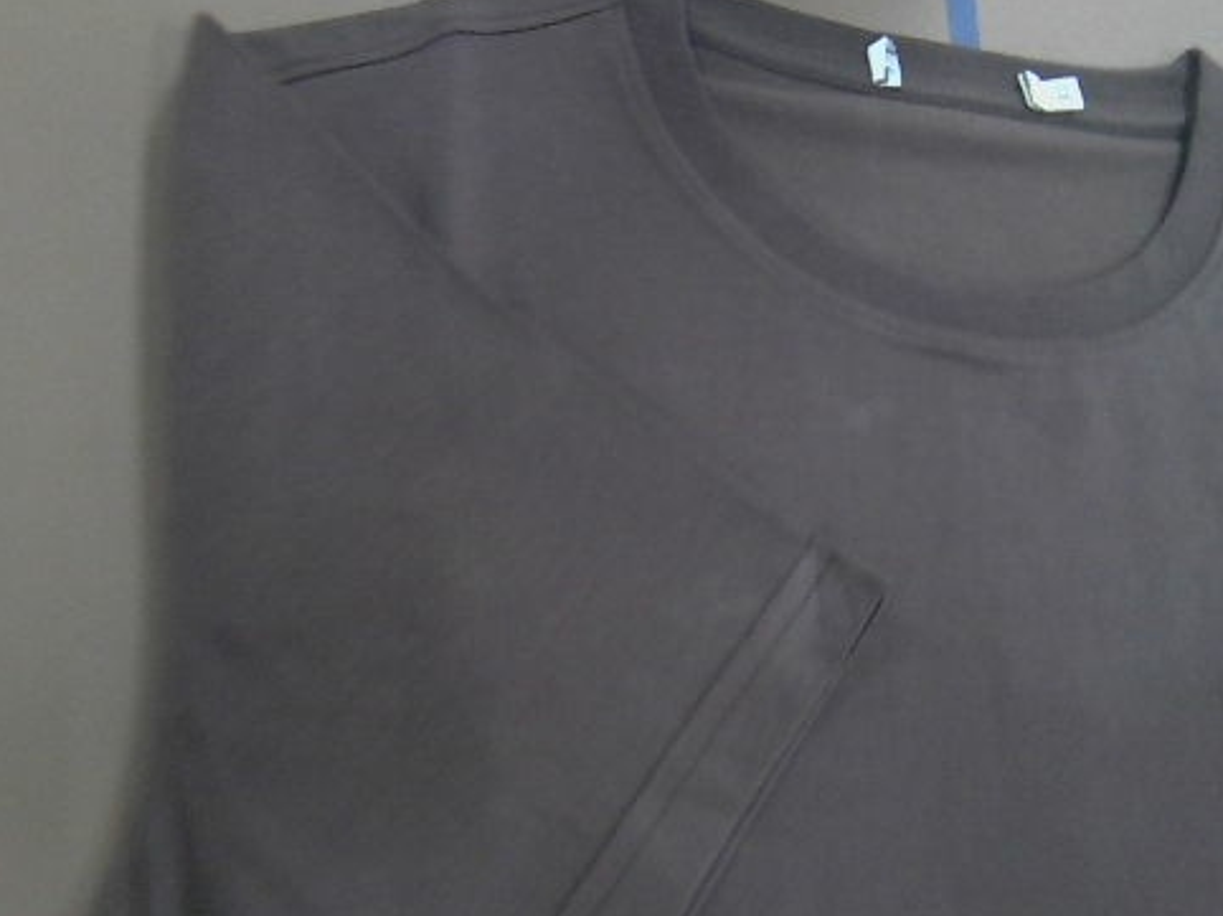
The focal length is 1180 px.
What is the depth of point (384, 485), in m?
0.27
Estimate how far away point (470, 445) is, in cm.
28.0
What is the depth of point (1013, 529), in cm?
30.8
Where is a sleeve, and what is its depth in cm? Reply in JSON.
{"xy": [503, 655], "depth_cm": 26.6}
